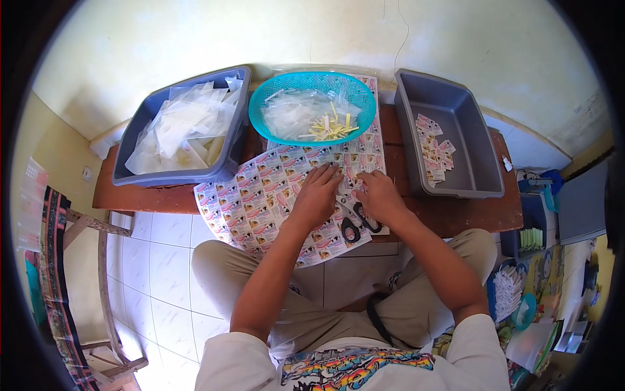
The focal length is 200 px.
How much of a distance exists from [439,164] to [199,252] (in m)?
0.653

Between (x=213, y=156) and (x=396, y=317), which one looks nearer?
(x=396, y=317)

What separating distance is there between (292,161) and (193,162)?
10.40 inches

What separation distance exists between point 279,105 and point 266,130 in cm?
8.0

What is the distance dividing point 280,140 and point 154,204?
0.489 meters

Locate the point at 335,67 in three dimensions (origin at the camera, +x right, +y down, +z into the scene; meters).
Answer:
(0.059, -0.407, 0.496)

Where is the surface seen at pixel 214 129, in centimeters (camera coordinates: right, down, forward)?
(-26.4, -19.2, 44.9)

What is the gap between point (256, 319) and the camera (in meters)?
0.295

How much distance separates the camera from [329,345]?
0.360 m

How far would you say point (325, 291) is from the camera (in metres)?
0.724

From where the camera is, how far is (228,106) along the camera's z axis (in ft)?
1.487

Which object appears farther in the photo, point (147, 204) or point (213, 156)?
point (147, 204)

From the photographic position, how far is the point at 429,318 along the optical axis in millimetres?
341

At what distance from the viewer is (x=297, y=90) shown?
0.506 m

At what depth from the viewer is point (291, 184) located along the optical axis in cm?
50.1

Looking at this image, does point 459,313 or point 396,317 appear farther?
point 396,317

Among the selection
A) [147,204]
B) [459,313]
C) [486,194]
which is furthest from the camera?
[147,204]

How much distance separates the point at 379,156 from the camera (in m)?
0.518

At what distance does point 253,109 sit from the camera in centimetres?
45.4

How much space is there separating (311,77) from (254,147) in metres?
0.273

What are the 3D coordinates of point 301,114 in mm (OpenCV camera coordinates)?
(-36, -228, 478)

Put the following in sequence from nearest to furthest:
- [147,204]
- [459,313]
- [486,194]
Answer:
[459,313]
[486,194]
[147,204]

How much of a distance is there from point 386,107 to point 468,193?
0.373 m
